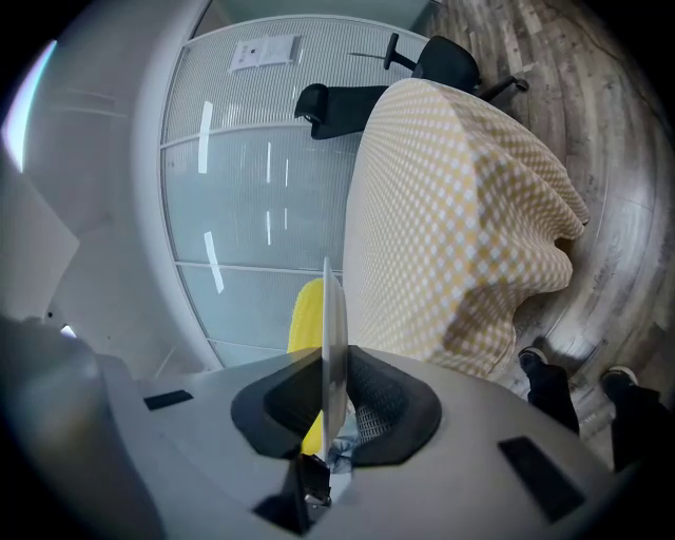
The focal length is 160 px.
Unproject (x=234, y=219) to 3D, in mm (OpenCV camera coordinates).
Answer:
(-794, -375, 1070)

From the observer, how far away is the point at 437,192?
0.553ft

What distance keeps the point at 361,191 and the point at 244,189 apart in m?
0.89

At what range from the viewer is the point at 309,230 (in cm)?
115.5

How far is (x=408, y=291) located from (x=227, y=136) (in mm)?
1432

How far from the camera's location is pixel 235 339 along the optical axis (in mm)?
1642

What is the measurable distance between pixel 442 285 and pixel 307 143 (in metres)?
1.16

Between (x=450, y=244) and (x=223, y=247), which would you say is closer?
(x=450, y=244)

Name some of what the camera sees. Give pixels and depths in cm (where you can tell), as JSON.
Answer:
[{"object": "plate", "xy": [329, 307]}, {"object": "table", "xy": [452, 200], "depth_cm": 14.3}, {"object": "corn", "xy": [307, 311]}]

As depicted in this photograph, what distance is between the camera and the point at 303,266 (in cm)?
128.1

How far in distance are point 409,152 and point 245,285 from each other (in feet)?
4.94

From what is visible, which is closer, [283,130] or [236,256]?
[283,130]

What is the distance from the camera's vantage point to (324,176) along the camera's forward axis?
3.263 feet

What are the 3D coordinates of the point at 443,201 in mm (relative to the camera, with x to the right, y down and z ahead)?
(122, -78, 158)

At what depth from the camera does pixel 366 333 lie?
43.3 cm

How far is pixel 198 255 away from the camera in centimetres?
116.7

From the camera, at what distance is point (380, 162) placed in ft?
1.28

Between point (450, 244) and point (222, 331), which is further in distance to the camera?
point (222, 331)
